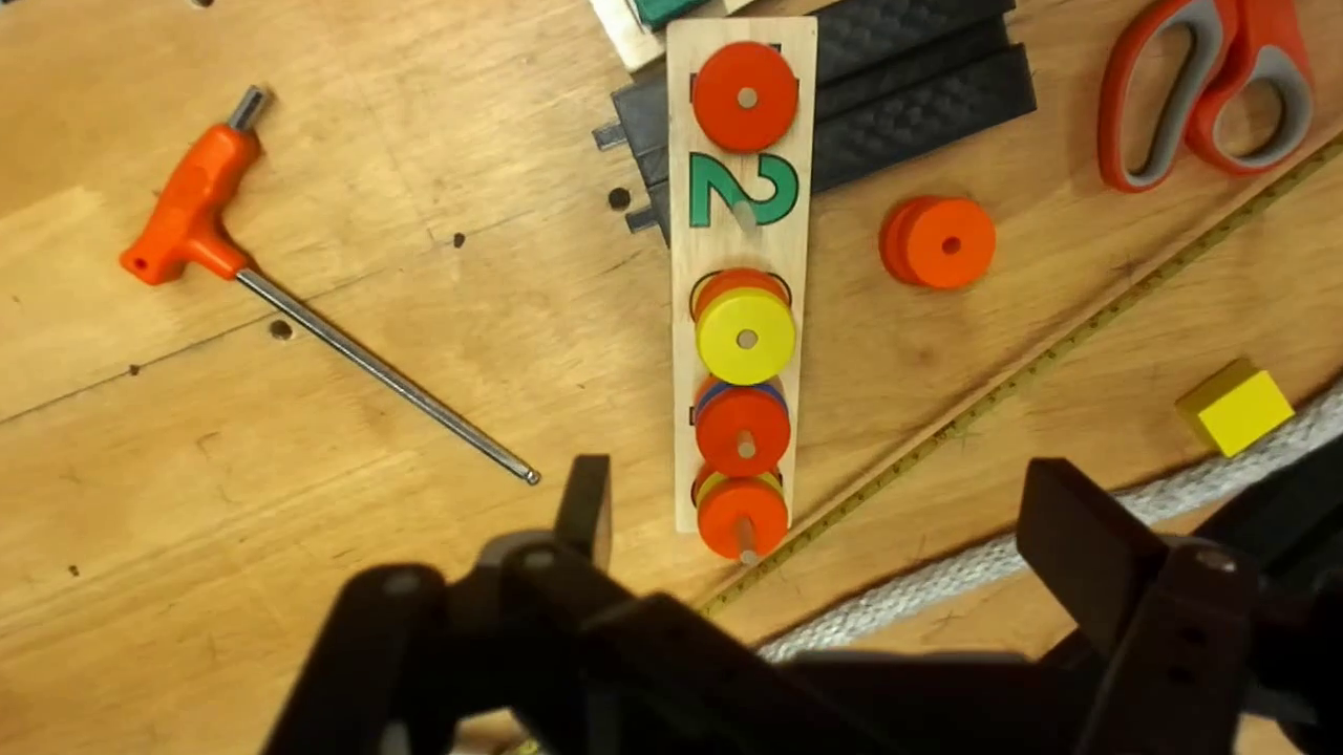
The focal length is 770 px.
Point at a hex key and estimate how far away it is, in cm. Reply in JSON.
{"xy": [205, 210], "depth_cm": 30.6}
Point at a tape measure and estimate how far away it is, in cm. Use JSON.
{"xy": [944, 429], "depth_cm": 33.9}
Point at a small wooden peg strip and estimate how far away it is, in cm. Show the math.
Pixel: (683, 241)
Edges: (672, 287), (805, 291)
Apparent size = sqrt((805 - 672)**2 + (291 - 287)**2) = 133 px
True size ~ 5.3 cm
Depth = focal length * true size / apparent size = 770 * 5.3 / 133 = 30.7 cm
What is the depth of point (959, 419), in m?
0.337
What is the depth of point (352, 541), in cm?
37.2
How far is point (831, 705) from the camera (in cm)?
7.8
